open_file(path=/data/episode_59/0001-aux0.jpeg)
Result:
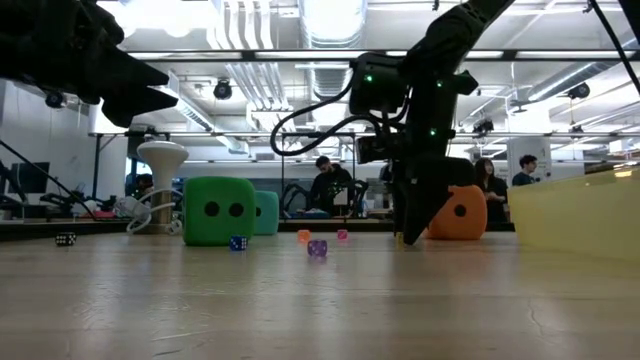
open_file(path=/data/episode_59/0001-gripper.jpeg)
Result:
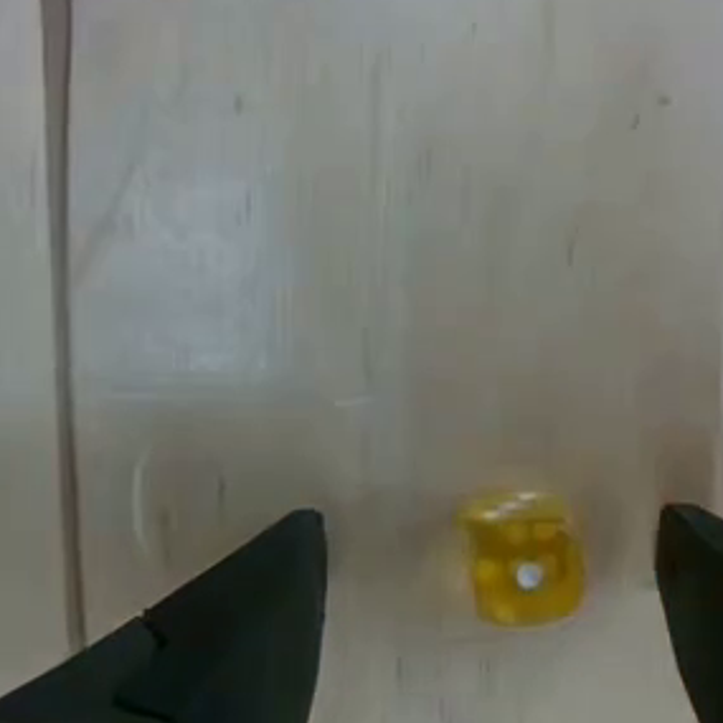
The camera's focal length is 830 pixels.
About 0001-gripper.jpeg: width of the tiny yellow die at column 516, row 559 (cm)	1.6
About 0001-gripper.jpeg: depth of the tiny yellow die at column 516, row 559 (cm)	11.0
